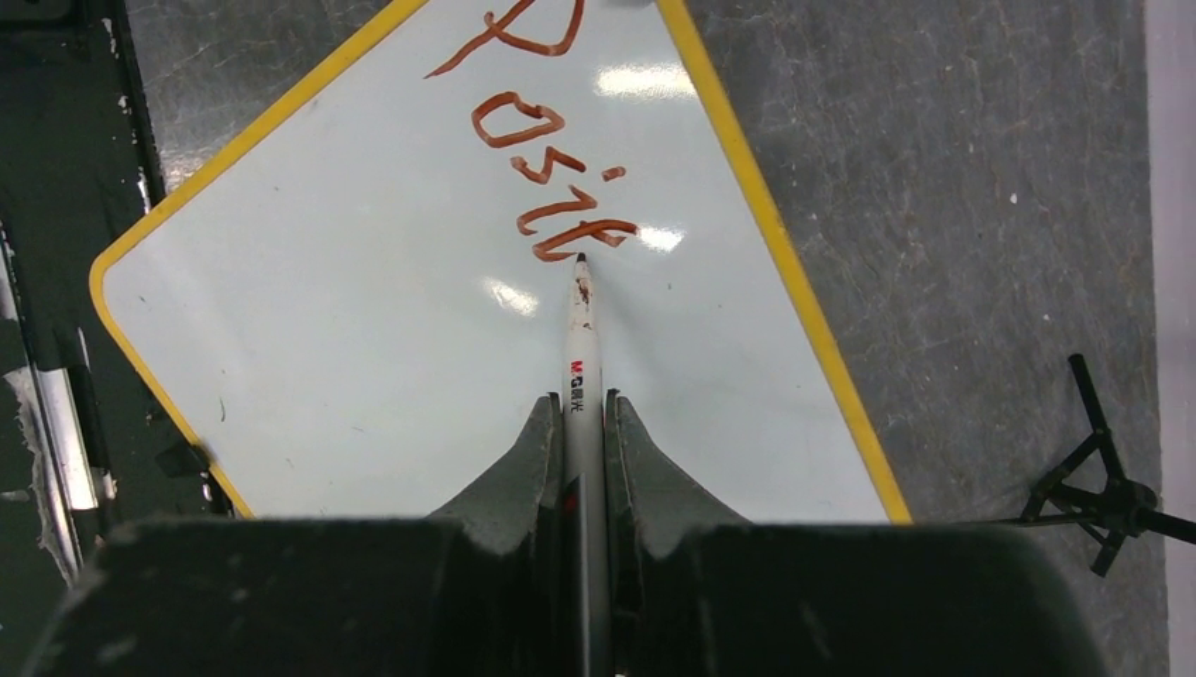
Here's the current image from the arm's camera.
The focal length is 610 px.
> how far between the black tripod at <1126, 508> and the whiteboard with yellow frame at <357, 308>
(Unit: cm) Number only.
50.4
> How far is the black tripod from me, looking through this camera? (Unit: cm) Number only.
41.3
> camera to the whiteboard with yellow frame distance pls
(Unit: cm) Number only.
22.2
